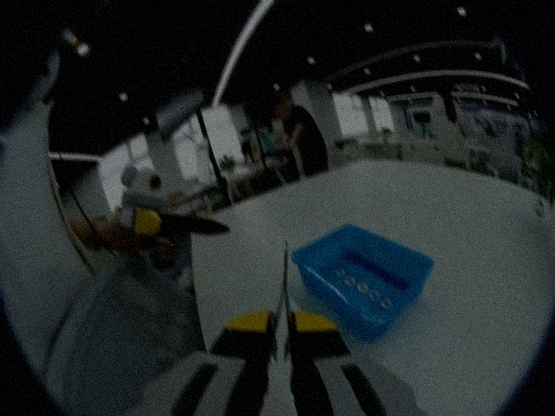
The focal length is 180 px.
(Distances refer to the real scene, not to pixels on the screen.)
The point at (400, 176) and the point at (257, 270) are 69.4 cm apart.
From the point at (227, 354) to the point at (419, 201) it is 55.5 cm.
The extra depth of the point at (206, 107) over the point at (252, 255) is 312.9 cm.
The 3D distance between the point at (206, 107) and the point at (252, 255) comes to 455.1 cm.
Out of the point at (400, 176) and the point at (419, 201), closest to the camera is the point at (419, 201).
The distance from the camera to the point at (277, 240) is 42.6 cm.
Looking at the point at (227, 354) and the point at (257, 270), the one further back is the point at (257, 270).
